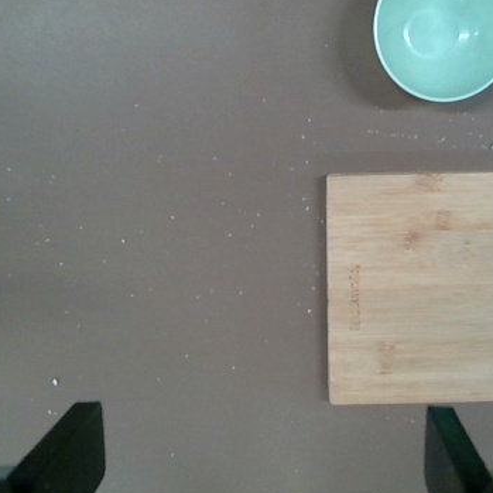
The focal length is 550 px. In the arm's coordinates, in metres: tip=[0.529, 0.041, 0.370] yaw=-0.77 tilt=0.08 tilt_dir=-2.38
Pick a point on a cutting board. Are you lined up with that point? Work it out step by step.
Cutting board: at (445, 260)
Going straight down, the gripper lands at: (291, 204)
Gap right in the image ≈ 0.147 m
Gap up in the image ≈ -0.054 m
Image right, in the arm's axes = (cos(yaw), sin(yaw)) = (cos(-0.77), sin(-0.77)) = (0.718, -0.696)
Image up, in the arm's axes = (-sin(yaw), cos(yaw)) = (0.696, 0.718)
Move = gap right × image right + gap up × image up = 0.147 × (0.718, -0.696) + (-0.054) × (0.696, 0.718) = (0.068, -0.141) m
Target = tip + move = (0.529, 0.041) + (0.068, -0.141) = (0.597, -0.100) m
Length of the move = √(0.068² + (-0.141)²) = 0.157 m
Lined up (within 0.02 m)? 0.157 ≥ 0.02, so no
